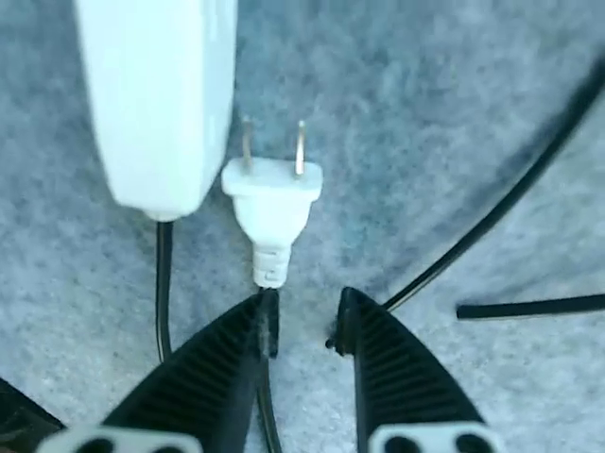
From the viewpoint of this photo, the point at (x=423, y=268) is 12.6 centimeters away.
Seen from the camera, the point at (x=10, y=355) lies at a depth of 15.6 centimeters.
Between the point at (x=513, y=261) and the point at (x=313, y=86), the one more in the foreground is the point at (x=313, y=86).
The depth of the point at (x=3, y=420) is 17.1 centimeters.
The vector from the point at (x=3, y=420) to the point at (x=423, y=268) has a length of 17.7 centimeters.
Seen from the camera, the point at (x=25, y=22) lies at a depth of 9.6 centimeters.
From the viewpoint of this photo, the point at (x=209, y=376) is 9.1 centimeters away.
Straight-line distance, the point at (x=313, y=86) to the point at (x=209, y=376): 6.9 centimeters.
